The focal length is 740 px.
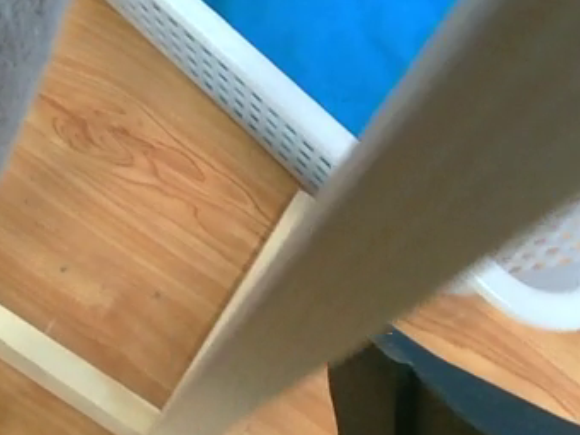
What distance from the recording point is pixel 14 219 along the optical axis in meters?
0.338

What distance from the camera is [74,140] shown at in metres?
0.362

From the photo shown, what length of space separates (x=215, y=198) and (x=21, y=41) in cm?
27.1

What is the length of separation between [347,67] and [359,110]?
0.025m

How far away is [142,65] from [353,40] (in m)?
0.112

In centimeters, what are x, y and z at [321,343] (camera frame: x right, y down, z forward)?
(0.4, 1.6, 9.7)

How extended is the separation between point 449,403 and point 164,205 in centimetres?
28.2

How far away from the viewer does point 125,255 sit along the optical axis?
34.6 centimetres

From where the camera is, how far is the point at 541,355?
0.386 m

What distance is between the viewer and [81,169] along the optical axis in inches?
14.06

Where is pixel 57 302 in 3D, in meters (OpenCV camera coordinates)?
(-0.108, 0.040, 0.328)

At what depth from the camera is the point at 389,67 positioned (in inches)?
14.96

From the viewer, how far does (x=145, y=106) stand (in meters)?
0.381

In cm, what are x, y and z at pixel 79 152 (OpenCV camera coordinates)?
(-10.7, -3.3, 36.0)

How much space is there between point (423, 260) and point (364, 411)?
0.062 metres

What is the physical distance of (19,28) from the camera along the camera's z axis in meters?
0.098

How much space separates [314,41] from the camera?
380 mm

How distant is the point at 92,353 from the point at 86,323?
0.015m
